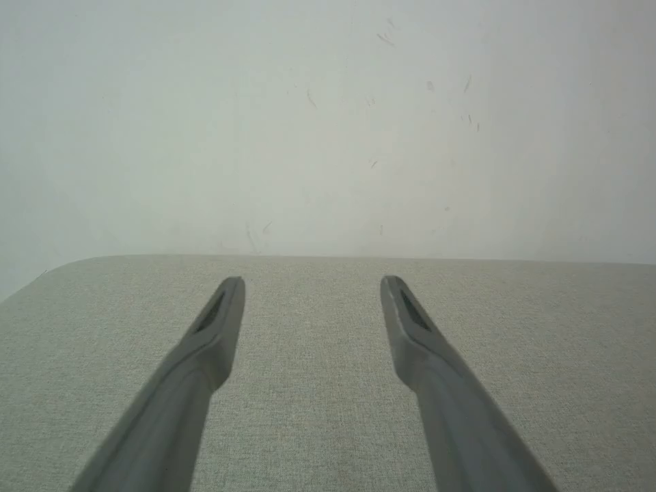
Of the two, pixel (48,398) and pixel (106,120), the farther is pixel (106,120).
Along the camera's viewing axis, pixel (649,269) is 51.2 cm out.
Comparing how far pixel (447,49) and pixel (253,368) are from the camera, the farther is pixel (447,49).
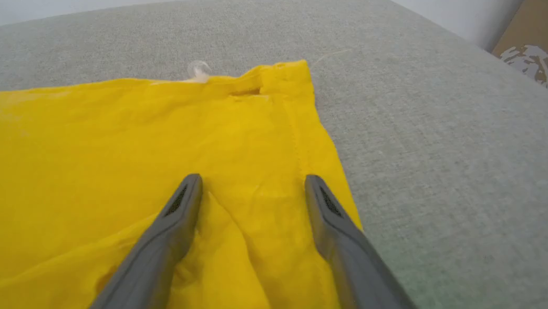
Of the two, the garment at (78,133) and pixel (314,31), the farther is pixel (314,31).
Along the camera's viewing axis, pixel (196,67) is 15.6 cm out.
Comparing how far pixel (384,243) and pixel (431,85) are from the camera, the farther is pixel (431,85).
